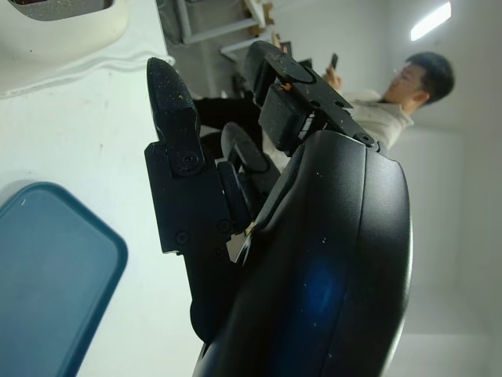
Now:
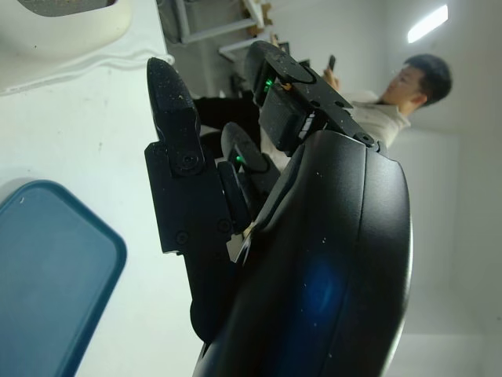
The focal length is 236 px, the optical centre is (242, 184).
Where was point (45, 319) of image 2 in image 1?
[47, 320]
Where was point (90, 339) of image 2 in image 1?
[91, 340]
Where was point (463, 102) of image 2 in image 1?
[466, 101]
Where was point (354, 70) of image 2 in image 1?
[356, 69]
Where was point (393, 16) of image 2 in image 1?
[395, 15]
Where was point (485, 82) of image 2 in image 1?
[488, 81]
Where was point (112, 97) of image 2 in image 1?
[113, 99]
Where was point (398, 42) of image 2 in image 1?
[401, 40]
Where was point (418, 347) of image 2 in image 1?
[421, 347]
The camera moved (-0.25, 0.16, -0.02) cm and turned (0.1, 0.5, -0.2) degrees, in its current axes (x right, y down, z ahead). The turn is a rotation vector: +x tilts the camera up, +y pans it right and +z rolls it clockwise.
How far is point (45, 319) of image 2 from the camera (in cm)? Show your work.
In image 1: (47, 320)
Lens distortion: small
Without the rotation = (47, 320) rotated by (-0.1, -0.5, 0.2) degrees = (43, 321)
Shift in x = 43 - 45 = -2 px, too small to triangulate
Depth by eye ≈ 24.5 cm
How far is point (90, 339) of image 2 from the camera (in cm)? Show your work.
In image 1: (91, 340)
Lens distortion: small
Without the rotation = (91, 340) rotated by (-0.1, -0.5, 0.2) degrees = (87, 341)
Shift in x = 87 - 90 = -3 px, too small to triangulate
Depth by eye ≈ 28.7 cm
